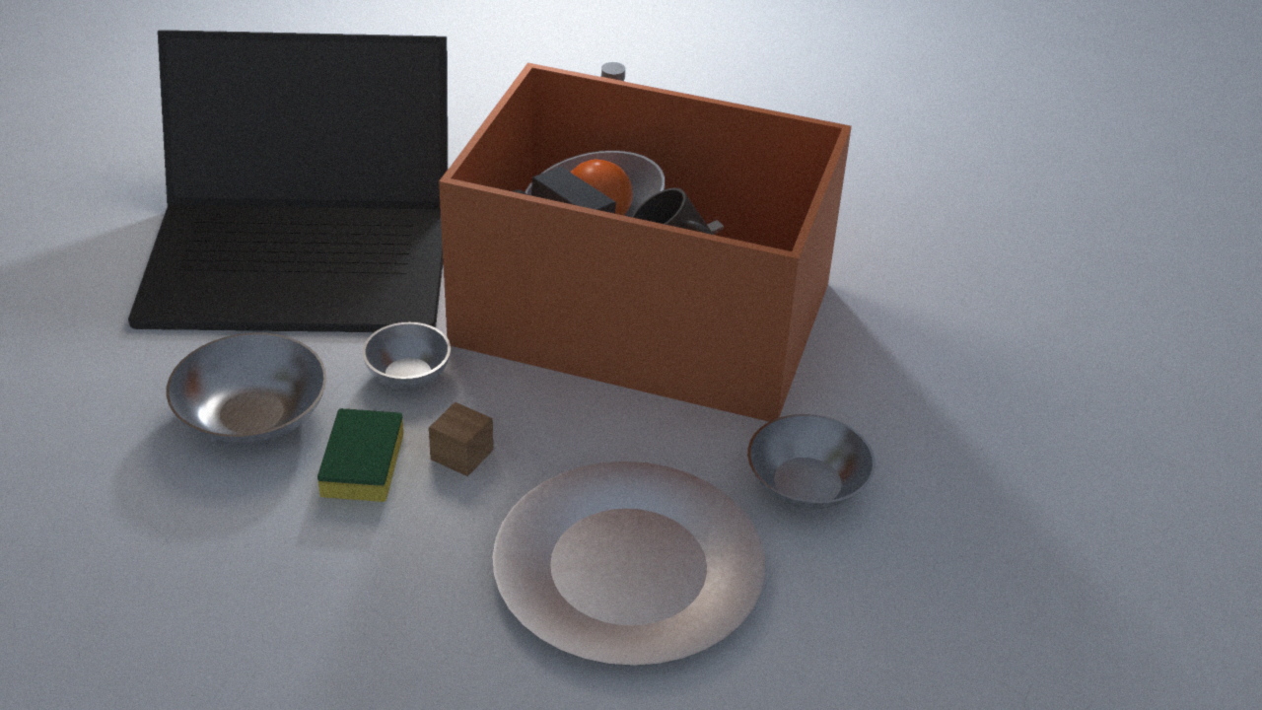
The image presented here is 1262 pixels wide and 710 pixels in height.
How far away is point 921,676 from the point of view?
143.8 cm

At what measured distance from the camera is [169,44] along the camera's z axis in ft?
6.18

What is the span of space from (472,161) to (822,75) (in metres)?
0.74

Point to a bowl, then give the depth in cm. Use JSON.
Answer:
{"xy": [406, 355], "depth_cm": 174.5}

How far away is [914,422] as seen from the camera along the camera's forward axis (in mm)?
1701

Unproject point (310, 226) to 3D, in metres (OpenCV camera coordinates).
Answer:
(-0.388, -0.155, 1.911)

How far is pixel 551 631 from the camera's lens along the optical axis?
1.45 m

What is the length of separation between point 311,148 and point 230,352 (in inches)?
13.22

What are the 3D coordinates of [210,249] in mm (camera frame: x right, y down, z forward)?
(-497, -124, 1867)

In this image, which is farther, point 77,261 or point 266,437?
point 77,261

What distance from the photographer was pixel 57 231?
1.91 m

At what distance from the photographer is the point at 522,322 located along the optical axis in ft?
5.63

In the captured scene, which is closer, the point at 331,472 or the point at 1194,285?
the point at 331,472

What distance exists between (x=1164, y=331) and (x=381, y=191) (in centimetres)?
94.8

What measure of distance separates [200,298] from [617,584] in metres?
0.63

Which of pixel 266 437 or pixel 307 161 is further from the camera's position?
pixel 307 161

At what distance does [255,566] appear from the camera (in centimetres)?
151.0

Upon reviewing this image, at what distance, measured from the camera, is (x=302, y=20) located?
7.619 ft
